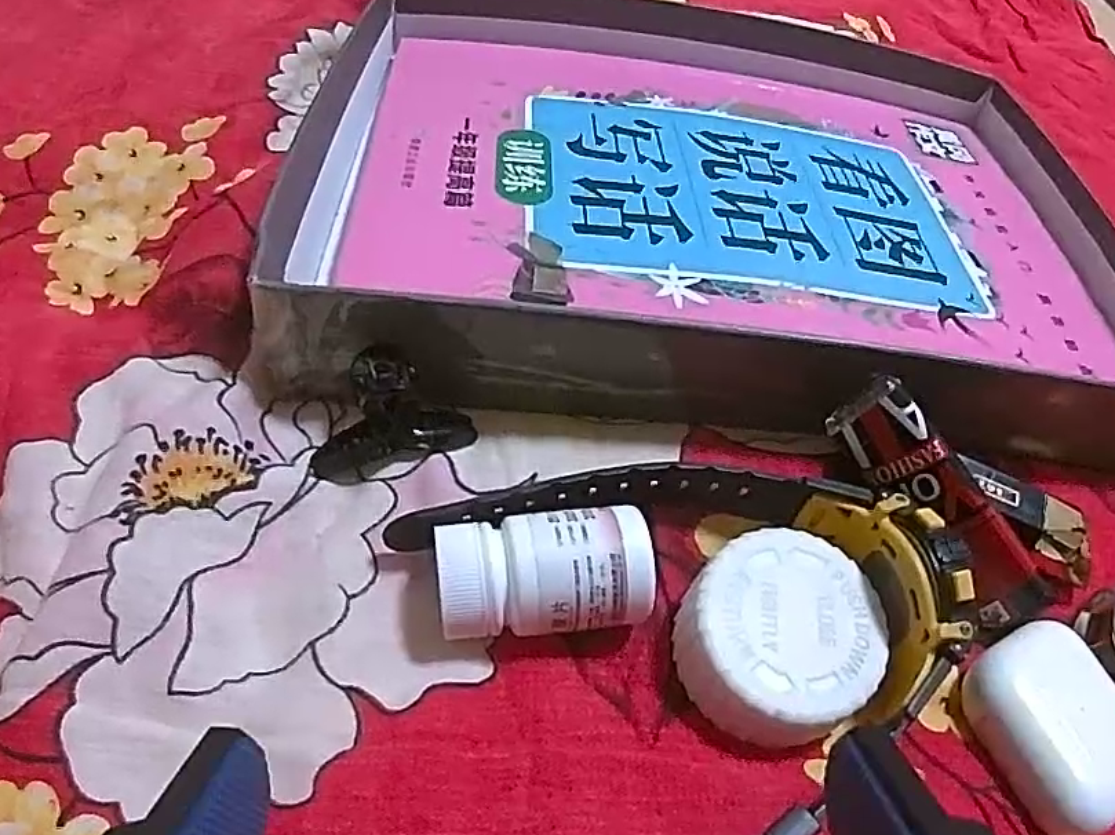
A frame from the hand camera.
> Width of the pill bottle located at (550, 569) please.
Just about 2.6 cm.
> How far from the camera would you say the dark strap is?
Estimated at 20.1 cm.
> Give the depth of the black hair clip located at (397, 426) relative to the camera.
Its depth is about 20.7 cm.
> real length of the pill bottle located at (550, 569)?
Roughly 4.6 cm at its longest.
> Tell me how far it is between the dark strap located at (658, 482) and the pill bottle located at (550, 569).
Just about 4.0 cm.
